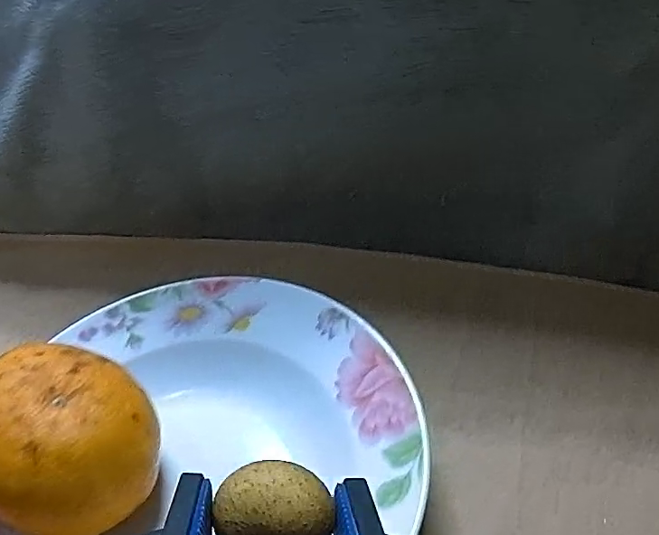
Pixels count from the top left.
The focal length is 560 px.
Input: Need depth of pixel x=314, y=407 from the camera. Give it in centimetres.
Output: 20.3 centimetres.
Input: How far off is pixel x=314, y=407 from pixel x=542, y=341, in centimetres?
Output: 10.1 centimetres.
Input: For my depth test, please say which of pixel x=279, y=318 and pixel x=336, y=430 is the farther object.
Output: Pixel x=279, y=318.
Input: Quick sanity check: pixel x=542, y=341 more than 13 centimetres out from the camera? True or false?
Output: True.
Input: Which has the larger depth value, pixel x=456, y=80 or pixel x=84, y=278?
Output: Pixel x=84, y=278.
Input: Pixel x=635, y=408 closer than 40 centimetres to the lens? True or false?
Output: True.
